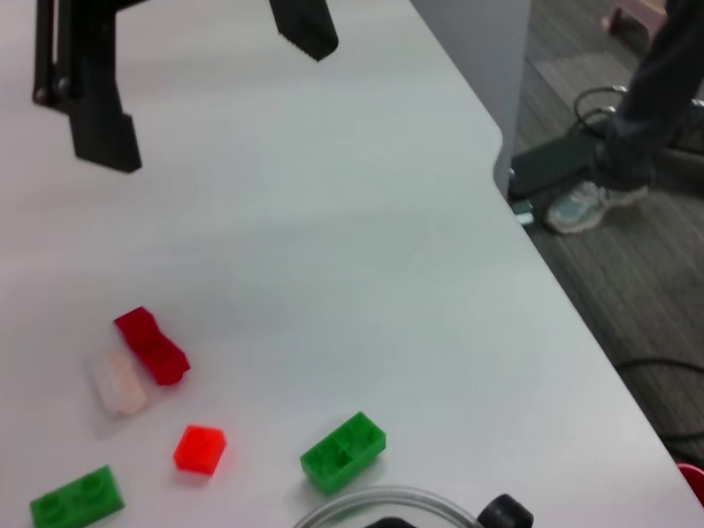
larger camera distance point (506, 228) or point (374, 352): point (506, 228)
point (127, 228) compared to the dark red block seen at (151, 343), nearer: the dark red block seen at (151, 343)
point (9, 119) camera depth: 515 millimetres
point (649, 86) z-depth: 1309 millimetres
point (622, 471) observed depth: 276 millimetres
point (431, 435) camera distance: 293 millimetres
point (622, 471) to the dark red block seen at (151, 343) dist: 212 millimetres
